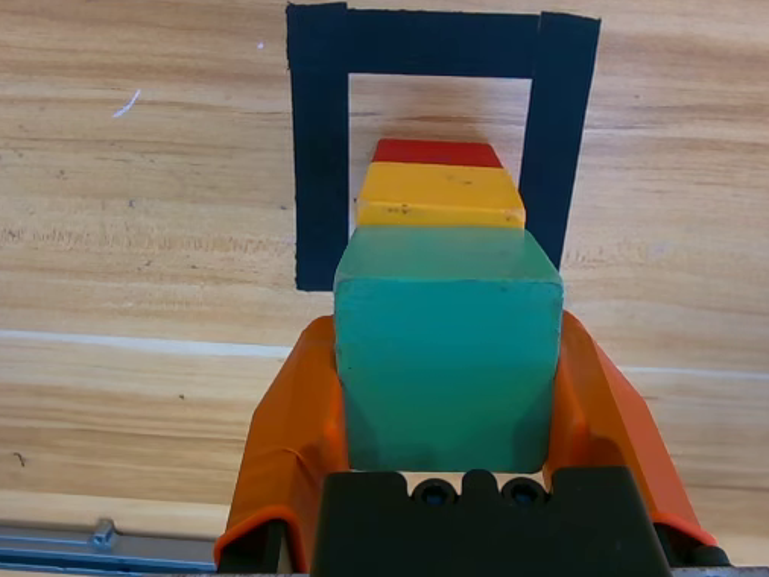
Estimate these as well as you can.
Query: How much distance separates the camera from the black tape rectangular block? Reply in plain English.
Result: The depth is 21.7 cm.
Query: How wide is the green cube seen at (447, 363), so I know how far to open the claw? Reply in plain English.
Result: 4.2 cm or so.
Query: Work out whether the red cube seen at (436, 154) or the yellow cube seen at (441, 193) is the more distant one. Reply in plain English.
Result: The red cube, by depth.
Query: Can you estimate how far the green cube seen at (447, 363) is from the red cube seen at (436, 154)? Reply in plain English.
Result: It comes to 9.6 cm.
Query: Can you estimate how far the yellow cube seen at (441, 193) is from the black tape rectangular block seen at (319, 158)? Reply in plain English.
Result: Straight line: 8.2 cm.
